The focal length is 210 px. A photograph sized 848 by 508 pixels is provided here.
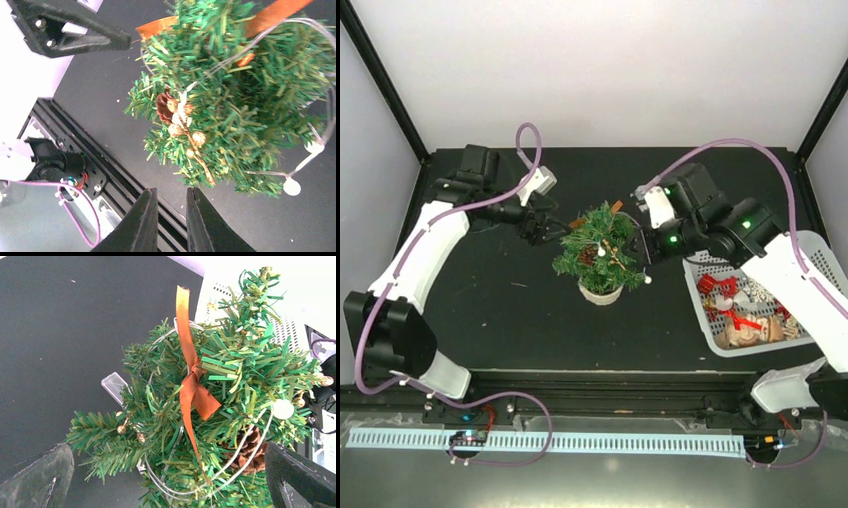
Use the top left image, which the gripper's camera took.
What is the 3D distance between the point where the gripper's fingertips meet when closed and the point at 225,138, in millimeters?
57

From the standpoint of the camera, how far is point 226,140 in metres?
0.133

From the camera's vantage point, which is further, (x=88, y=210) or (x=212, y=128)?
(x=88, y=210)

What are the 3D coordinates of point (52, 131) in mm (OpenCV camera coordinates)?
(-340, 16, 614)

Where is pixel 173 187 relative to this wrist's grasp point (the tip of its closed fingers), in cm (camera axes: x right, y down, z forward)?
(1.2, 8.8, 31.5)

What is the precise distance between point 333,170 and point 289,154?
59mm

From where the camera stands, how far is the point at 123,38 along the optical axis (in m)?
0.154

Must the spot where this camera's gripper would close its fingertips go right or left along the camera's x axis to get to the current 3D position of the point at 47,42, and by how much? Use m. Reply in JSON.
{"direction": "left", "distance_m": 0.098}

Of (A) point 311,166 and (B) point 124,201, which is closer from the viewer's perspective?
(A) point 311,166

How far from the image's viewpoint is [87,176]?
50.4cm

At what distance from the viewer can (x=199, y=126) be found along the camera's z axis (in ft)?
0.466

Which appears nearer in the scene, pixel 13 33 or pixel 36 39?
pixel 36 39

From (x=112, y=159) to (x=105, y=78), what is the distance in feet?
0.712

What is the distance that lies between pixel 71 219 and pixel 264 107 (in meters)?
0.543

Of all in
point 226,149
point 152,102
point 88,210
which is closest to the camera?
point 226,149

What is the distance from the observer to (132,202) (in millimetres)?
450

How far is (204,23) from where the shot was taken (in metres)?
0.113

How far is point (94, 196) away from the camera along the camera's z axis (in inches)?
19.14

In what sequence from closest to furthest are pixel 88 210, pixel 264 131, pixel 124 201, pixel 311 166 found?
pixel 264 131
pixel 311 166
pixel 124 201
pixel 88 210

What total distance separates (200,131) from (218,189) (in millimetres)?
264

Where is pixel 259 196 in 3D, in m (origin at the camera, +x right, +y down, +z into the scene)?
(0.155, 0.115, 0.338)

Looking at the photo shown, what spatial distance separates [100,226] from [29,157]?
0.724 feet

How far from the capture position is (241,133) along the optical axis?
133 millimetres

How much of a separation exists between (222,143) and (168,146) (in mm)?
62

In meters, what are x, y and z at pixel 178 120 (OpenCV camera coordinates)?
(0.010, -0.005, 0.159)

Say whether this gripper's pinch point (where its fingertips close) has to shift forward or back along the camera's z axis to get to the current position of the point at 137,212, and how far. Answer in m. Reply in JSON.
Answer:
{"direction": "back", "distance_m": 0.028}

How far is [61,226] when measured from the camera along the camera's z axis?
0.533 meters
